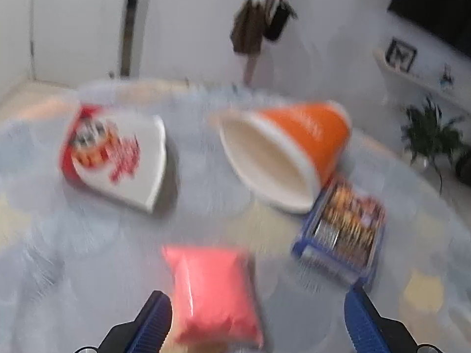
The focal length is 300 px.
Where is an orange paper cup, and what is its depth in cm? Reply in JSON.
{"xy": [289, 147], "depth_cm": 20.2}
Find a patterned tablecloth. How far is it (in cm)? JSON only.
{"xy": [13, 236], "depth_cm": 14.6}
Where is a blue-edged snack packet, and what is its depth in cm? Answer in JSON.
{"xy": [340, 231], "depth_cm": 20.9}
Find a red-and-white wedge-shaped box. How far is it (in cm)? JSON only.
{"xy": [116, 154], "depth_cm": 17.3}
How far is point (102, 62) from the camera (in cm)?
144.3
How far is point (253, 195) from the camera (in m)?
0.24
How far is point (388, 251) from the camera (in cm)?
24.8
